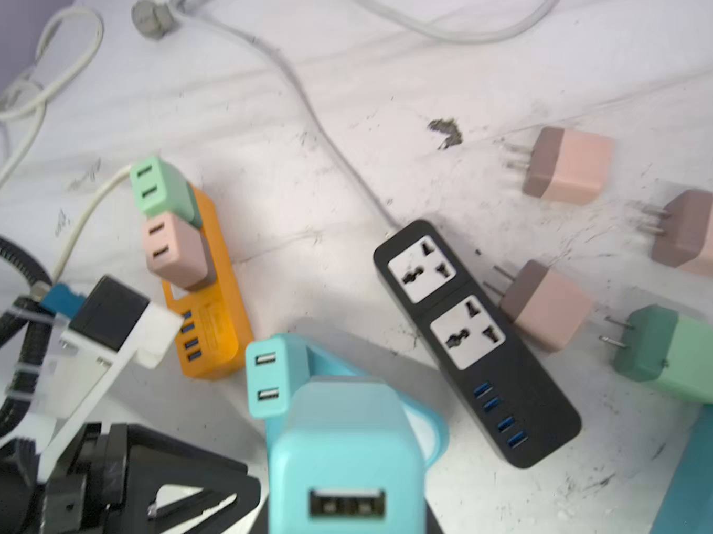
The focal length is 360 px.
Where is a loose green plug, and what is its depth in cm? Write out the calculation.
Pixel: (678, 357)
Opposite edges: (661, 390), (689, 316)
Apparent span = √((689 - 661)² + (390 - 316)²) = 79 px
Actual span ≈ 4.3 cm
Depth = focal length × actual span / apparent span = 360 × 4.3 / 79 = 19.6 cm
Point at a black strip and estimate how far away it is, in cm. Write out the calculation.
Pixel: (481, 346)
Opposite edges: (440, 368), (506, 319)
Apparent span = √((506 - 440)² + (368 - 319)²) = 82 px
Actual span ≈ 5.1 cm
Depth = focal length × actual span / apparent span = 360 × 5.1 / 82 = 22.4 cm
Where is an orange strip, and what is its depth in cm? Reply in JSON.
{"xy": [225, 302], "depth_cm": 27.2}
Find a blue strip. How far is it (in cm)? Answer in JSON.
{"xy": [709, 476], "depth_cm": 18.8}
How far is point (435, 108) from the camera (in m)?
0.306
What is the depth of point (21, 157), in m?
0.413
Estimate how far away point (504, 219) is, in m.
0.270
